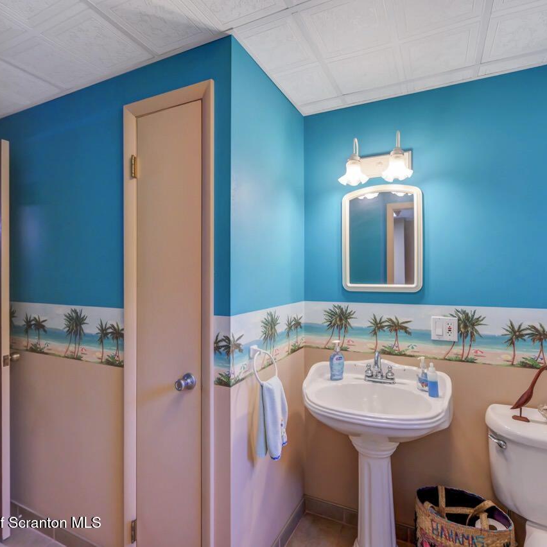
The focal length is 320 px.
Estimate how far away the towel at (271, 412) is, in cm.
134.1
